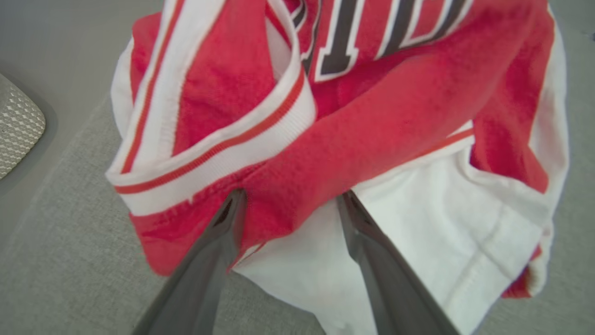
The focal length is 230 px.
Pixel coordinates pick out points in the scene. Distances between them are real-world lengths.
The distance from the spot at 123,236 to the spot at 534,309 is 22.6 cm.
The camera is separated from the spot at 92,312 by 9.5 cm.
The depth of the spot at 534,309 is 12.1 cm.
Looking through the camera, the spot at 82,192 is about 10.9 cm away.
The camera is separated from the spot at 59,302 by 9.5 cm.
